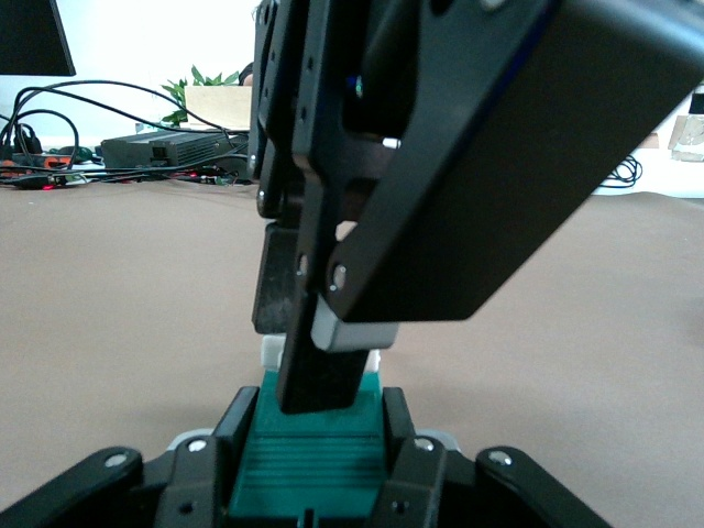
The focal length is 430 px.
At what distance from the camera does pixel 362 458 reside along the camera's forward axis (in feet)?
0.412

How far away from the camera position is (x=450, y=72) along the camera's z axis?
65 mm

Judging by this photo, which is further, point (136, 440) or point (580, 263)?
point (580, 263)

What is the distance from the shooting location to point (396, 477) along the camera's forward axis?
97 mm

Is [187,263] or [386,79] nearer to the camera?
[386,79]

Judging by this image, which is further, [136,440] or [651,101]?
[136,440]

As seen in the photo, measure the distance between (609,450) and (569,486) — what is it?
30mm

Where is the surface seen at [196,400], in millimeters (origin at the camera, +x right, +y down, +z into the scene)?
(-71, 59, 190)

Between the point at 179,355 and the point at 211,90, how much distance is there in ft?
3.364

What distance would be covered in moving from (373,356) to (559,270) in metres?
0.247

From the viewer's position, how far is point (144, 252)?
35.8 centimetres

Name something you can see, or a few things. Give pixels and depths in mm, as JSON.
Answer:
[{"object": "switch", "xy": [307, 462], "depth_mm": 123}]

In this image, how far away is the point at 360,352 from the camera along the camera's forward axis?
119 mm

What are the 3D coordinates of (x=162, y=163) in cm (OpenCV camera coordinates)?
(-29.6, -16.2, 65.0)

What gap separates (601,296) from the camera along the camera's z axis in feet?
0.968

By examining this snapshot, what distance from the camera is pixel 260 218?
1.498ft

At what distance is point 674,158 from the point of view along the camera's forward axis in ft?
3.359
